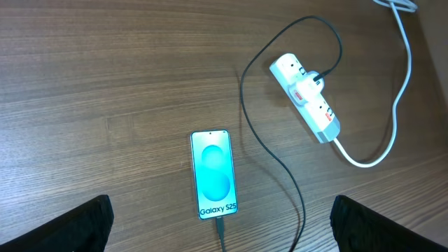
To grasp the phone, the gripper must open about 7.0 cm.
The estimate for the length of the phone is 14.4 cm.
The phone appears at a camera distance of 38.8 cm.
